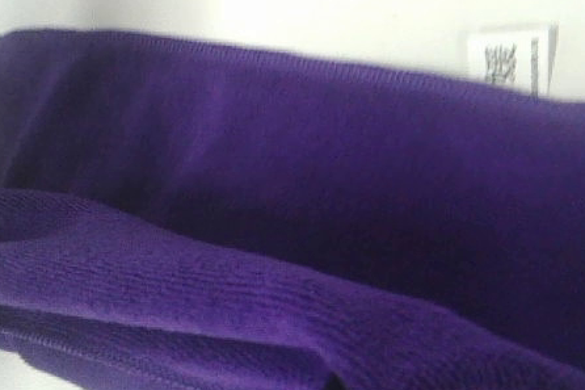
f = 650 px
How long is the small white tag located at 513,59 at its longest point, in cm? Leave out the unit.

2.7

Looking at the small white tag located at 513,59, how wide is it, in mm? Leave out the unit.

18

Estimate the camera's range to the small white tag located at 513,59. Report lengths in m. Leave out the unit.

0.204

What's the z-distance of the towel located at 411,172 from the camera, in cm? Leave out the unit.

21.9

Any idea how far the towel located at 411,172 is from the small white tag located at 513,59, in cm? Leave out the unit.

4.8

